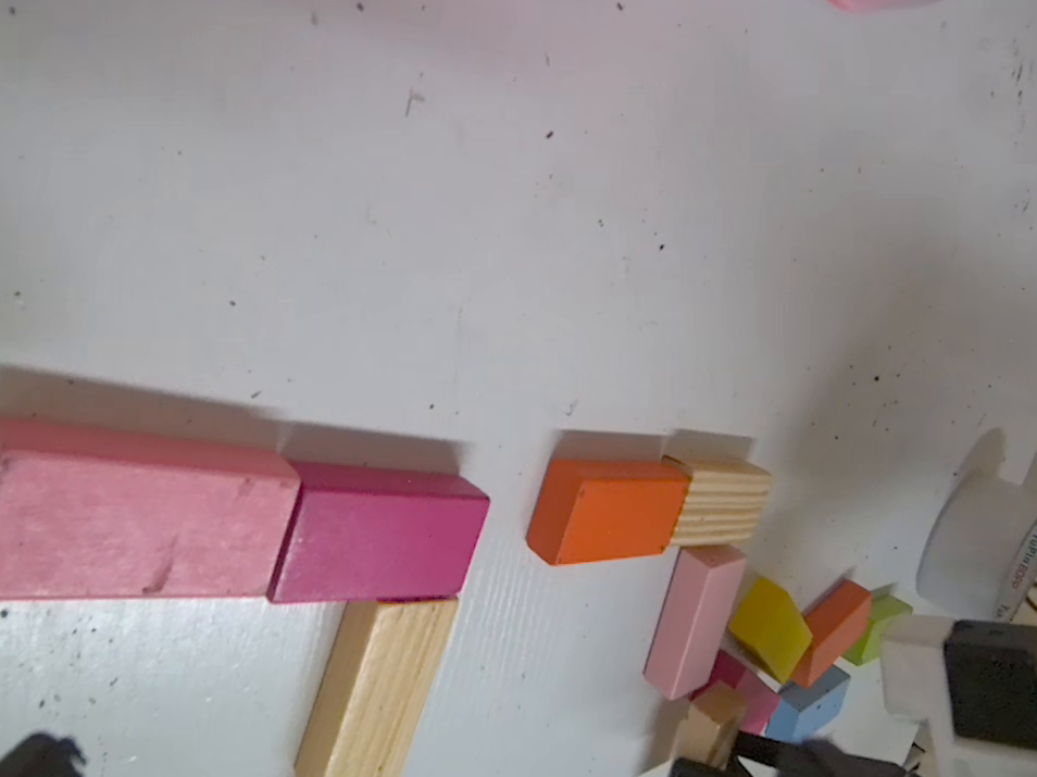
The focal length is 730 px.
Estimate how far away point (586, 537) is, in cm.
23.6
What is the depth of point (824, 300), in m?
0.31
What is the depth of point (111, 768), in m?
0.17
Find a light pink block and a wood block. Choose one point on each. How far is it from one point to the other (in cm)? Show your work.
Light pink block: pixel (708, 565), depth ≈ 29.4 cm
Wood block: pixel (388, 642), depth ≈ 19.7 cm
Gap in the image plane ≈ 12.3 cm
Depth gap = 29.4 − 19.7 = 9.7 cm
Distance = √(gap in the image plane² + depth gap²) = √(12.3² + 9.7²) = 15.7 cm
